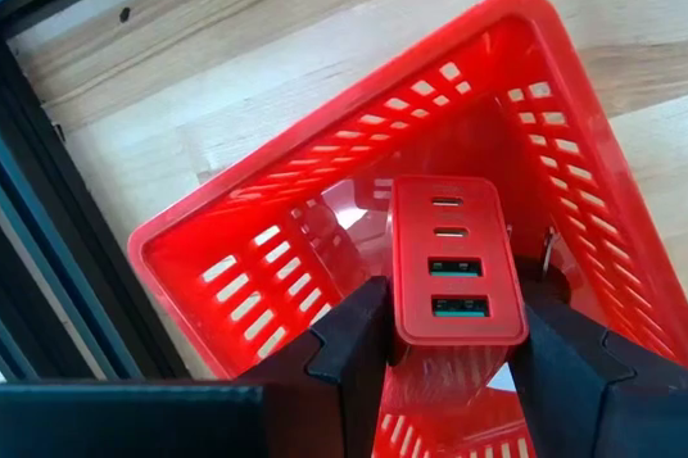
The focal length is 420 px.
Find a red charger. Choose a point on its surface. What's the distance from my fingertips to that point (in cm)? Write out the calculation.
Where the fingertips would meet: at (442, 302), depth ~ 11.0 cm
Red charger: at (457, 296), depth ~ 8.6 cm
Forward = object depth - fingertip depth = 8.6 - 11.0 = -2.4 cm
Right of the fingertips ~ 0.1 cm
Down from the fingertips ~ -0.5 cm
Straight-line distance = sqrt(forward**2 + right**2 + down**2) = sqrt((-2.4)**2 + 0.1**2 + (-0.5)**2) = 2.5 cm
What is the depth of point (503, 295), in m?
0.09
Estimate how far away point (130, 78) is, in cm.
15.2
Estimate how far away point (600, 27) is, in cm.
12.1
